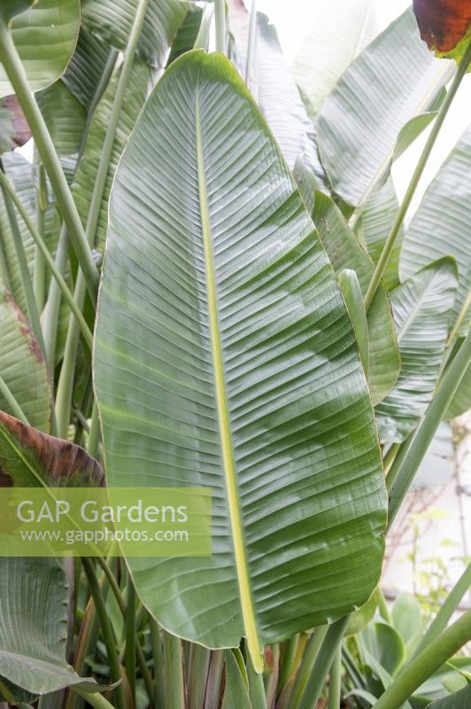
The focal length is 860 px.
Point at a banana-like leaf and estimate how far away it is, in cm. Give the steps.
Location: (236, 370)
Edges: (179, 59), (281, 635)
Span in pixels = sqrt((281 - 179)^2 + (635 - 59)^2) = 585 px
Real span ≈ 82.6 cm
Distance = focal length * real span / span in pixels = 860 * 82.6 / 585 = 121.4 cm
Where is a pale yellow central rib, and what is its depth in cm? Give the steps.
Location: (222, 421)
Edges: (196, 106), (258, 669)
Span in pixels = sqrt((258 - 196)^2 + (669 - 106)^2) = 566 px
Real span ≈ 80.3 cm
Distance = focal length * real span / span in pixels = 860 * 80.3 / 566 = 122.0 cm
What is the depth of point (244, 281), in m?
1.271
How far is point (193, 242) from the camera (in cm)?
128.2
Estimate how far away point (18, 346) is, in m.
1.581
